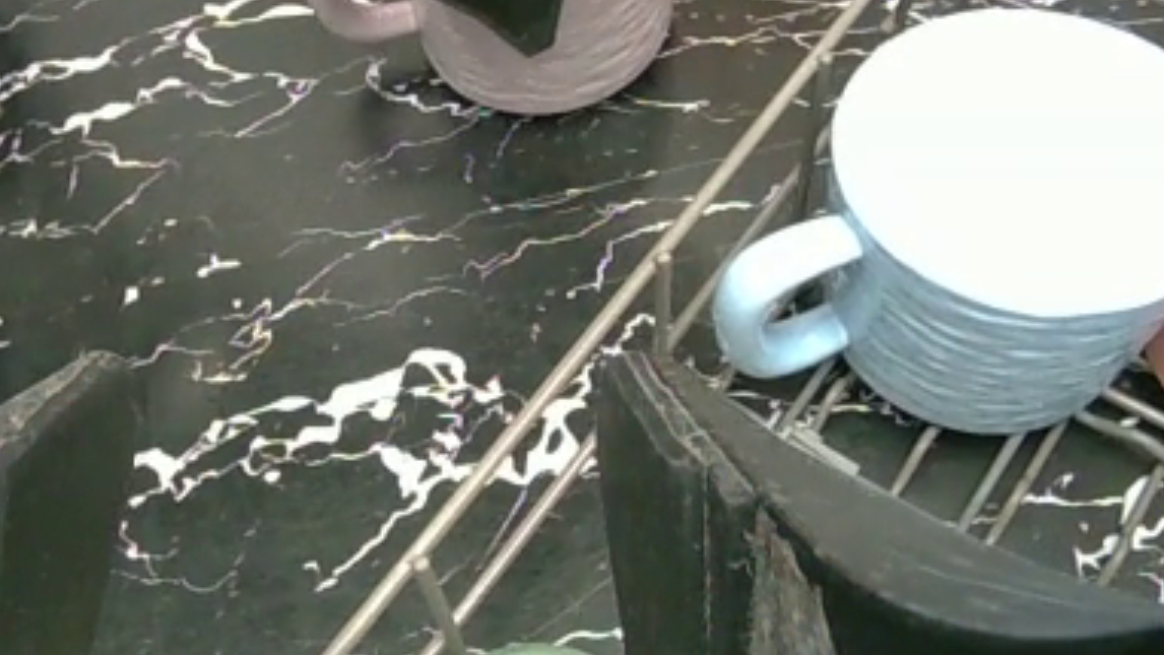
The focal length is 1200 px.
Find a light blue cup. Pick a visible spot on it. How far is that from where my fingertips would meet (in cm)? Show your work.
Where the fingertips would meet: pixel (366, 374), depth ≈ 14.9 cm
Light blue cup: pixel (1034, 169), depth ≈ 30.6 cm
Ahead = object depth − fingertip depth = 30.6 − 14.9 = 15.7 cm
Right of the fingertips ≈ 16.3 cm
Down from the fingertips ≈ -3.5 cm
Distance = √(ahead² + right² + down²) = √(15.7² + 16.3² + (-3.5)²) = 22.9 cm
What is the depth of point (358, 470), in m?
0.397
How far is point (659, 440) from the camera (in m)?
0.120
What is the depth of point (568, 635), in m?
0.356
